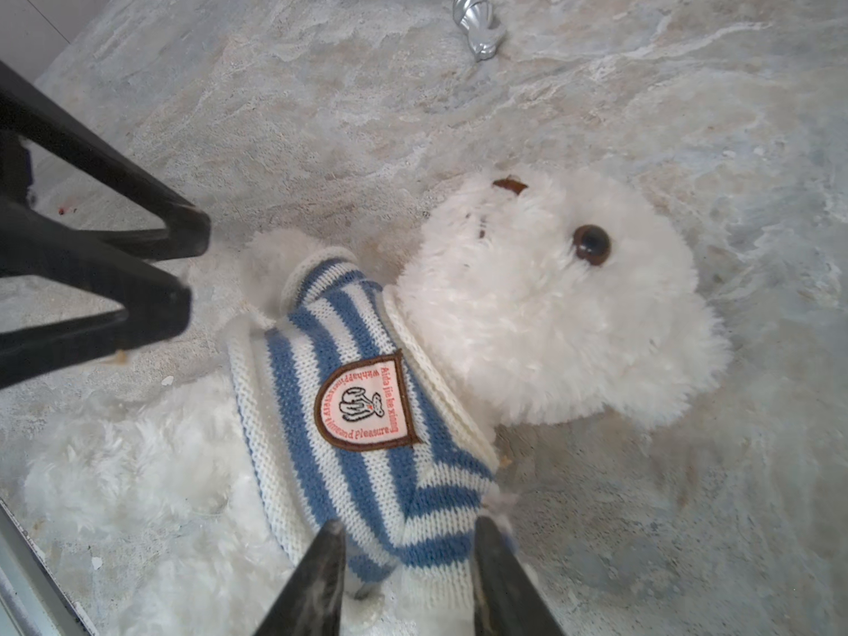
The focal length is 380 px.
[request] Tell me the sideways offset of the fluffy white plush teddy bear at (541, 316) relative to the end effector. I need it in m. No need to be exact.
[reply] 0.05 to the right
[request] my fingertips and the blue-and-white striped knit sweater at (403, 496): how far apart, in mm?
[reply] 45
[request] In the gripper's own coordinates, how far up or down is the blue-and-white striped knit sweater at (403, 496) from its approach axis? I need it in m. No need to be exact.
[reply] 0.03 down
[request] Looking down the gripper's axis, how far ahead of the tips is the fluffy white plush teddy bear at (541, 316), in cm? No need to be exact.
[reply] 7
